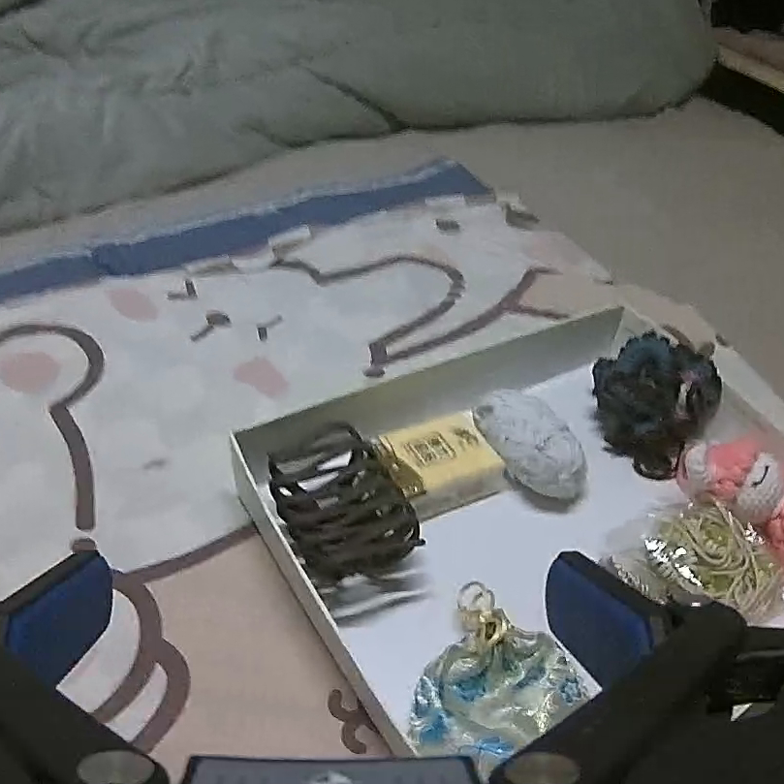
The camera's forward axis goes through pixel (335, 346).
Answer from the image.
Query: Where in 3D space is the blue brocade pouch, relative to the camera? Use the camera axes x right, y down, z forward and give the answer in mm.
Result: [77, 142, 322]
Query: Provide the 3D position vector of the dark blue scrunchie in the camera's frame, axes x right, y down, z forward, in mm.
Result: [208, -2, 432]
Query: Give the grey yarn ball's coordinates in the camera frame, in mm, with axes x right, y down, z forward.
Result: [118, 39, 411]
Query: Report x, y, z in mm for the pink crochet doll, relative to the camera, with axes x right, y down, z forward.
Result: [265, 67, 375]
